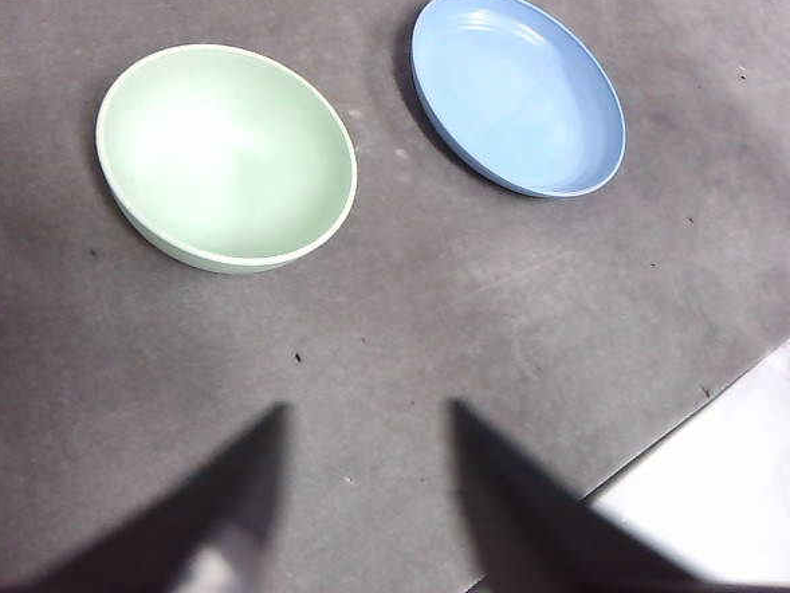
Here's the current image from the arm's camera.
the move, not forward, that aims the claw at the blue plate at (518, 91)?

right: 4.9 in, up: 1.3 in

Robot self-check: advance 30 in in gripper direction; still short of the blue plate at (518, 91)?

nope

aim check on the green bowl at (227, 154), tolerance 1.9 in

nope

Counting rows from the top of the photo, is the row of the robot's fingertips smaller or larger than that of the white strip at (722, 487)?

smaller

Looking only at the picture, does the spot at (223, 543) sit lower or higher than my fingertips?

lower

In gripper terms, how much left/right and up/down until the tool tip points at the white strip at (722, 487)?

right: 9.8 in, down: 8.8 in

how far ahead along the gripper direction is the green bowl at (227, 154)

10.7 in

